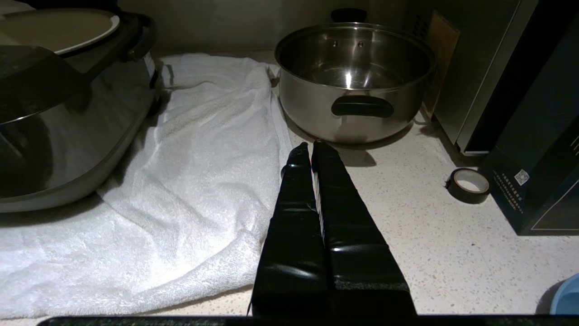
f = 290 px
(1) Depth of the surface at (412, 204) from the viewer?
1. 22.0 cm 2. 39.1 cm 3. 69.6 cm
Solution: 2
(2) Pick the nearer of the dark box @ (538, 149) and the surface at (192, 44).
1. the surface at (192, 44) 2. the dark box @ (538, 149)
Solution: 2
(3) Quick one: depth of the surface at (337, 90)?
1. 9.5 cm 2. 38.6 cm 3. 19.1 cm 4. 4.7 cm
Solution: 2
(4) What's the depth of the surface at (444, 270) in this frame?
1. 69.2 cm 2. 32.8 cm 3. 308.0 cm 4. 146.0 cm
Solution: 2
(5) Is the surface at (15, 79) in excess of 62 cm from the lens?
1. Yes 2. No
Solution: 2
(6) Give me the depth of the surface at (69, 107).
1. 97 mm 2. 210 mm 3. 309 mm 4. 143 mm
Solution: 3
